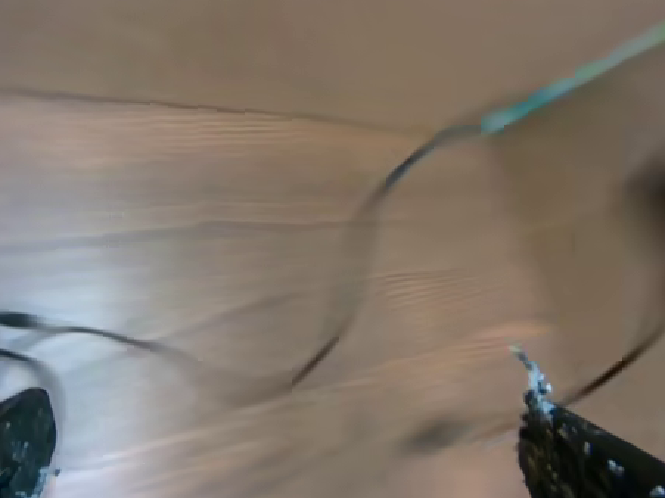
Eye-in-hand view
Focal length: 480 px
What is the Euclidean distance between the surface at (472,97) and the surface at (331,327)? Give it in centimeters. Roughly is fine. Digits only.
47
The surface at (602,192) farther than the surface at (398,12) by? Give it in centimeters. Roughly is fine. Digits only.
31
does the camera sit more than 17 centimeters from the surface at (549,445)
No
I need to know which of the surface at (329,239) and the surface at (472,97) is farther from the camera.
surface at (472,97)
